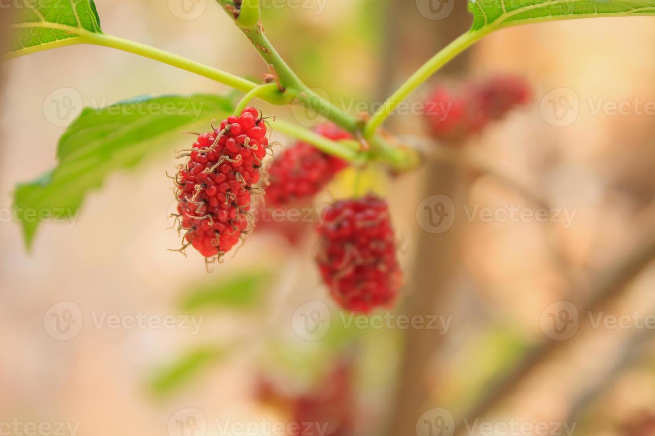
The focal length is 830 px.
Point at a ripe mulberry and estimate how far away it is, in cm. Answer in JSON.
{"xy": [221, 183], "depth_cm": 13.2}
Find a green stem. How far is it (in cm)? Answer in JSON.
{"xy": [169, 60], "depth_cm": 13.2}
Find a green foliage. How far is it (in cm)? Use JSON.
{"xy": [110, 149], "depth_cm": 15.6}
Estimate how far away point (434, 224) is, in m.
0.232
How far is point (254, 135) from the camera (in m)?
0.131
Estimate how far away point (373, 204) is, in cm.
16.9
